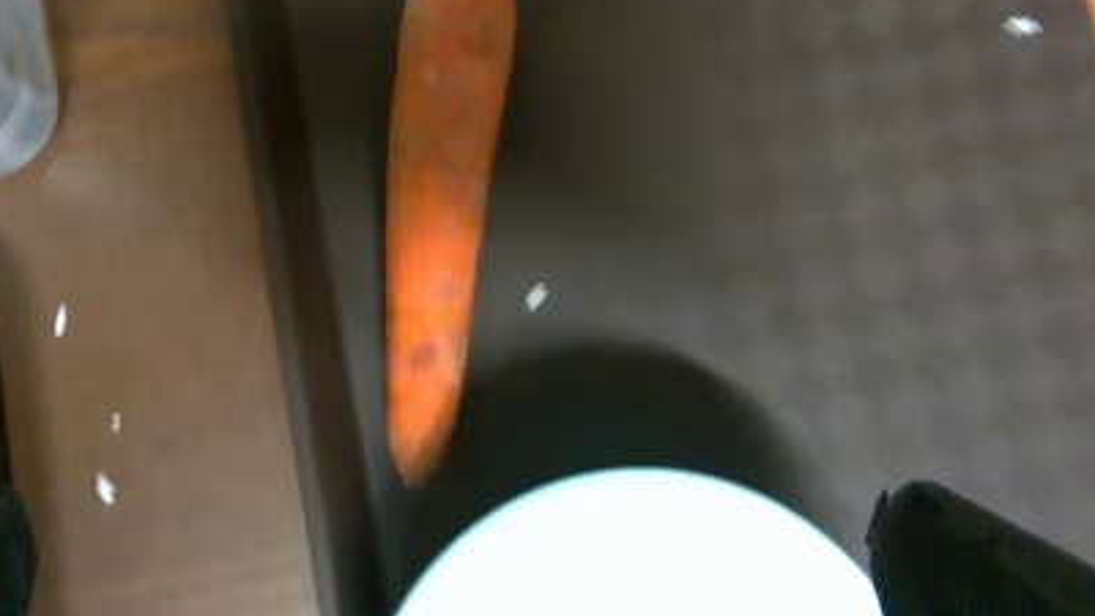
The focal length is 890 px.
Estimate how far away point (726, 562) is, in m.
0.189
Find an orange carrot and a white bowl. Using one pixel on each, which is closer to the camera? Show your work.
Orange carrot: pixel (455, 42), depth ≈ 22.1 cm
White bowl: pixel (644, 589), depth ≈ 19.7 cm
Comparison: 19.7 < 22.1
Closer: white bowl
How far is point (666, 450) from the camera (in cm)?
23.2
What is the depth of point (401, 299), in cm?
22.3
